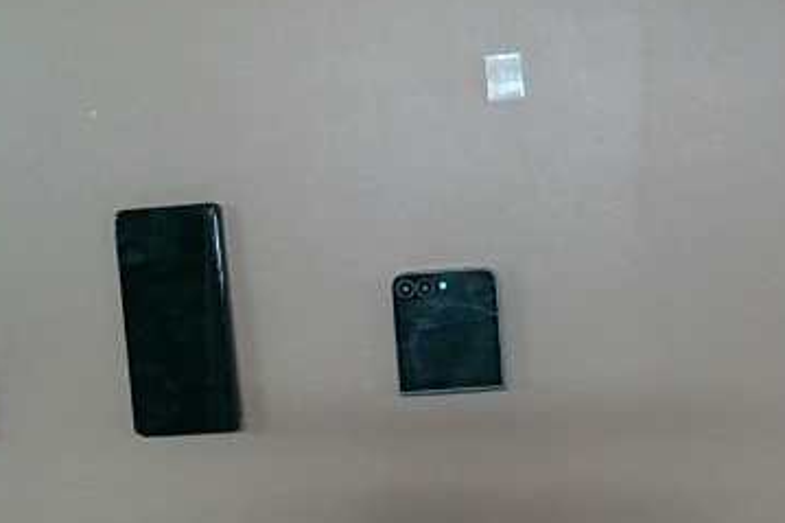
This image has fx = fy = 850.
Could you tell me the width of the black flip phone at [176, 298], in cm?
It's about 7.3cm across.
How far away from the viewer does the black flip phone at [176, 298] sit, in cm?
Its depth is about 57.8cm.
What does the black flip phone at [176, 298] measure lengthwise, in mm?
Probably 156mm.
